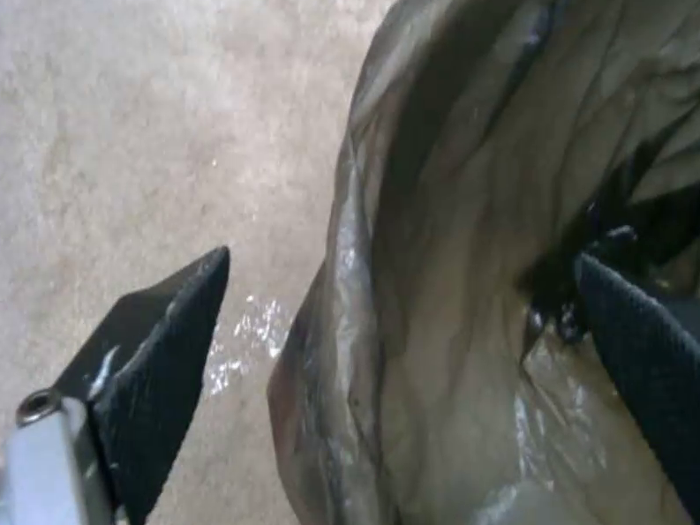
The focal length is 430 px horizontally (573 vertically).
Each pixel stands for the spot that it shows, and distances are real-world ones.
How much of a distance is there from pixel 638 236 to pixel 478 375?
0.12 meters

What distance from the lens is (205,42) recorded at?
436 mm

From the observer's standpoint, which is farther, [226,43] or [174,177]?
[226,43]

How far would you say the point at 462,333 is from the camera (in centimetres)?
28.9

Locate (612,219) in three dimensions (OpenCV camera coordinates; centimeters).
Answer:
(15.1, -1.9, 24.6)

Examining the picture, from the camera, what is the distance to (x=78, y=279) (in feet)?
1.10

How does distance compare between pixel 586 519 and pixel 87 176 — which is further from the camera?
pixel 87 176

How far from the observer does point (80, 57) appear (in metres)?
0.41

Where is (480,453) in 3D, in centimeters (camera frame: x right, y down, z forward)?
(9.2, 10.1, 30.0)

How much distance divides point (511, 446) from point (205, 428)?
8.61 inches

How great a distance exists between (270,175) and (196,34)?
0.490 feet

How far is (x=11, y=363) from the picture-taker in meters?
0.31

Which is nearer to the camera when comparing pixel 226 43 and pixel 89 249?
pixel 89 249

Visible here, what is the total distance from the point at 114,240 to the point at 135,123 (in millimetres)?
92

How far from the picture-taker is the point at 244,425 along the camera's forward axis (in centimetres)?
31.0

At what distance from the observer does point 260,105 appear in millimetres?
417

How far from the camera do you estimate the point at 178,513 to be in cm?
28.7

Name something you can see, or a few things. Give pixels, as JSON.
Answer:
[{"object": "bag-covered wall", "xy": [422, 313]}]
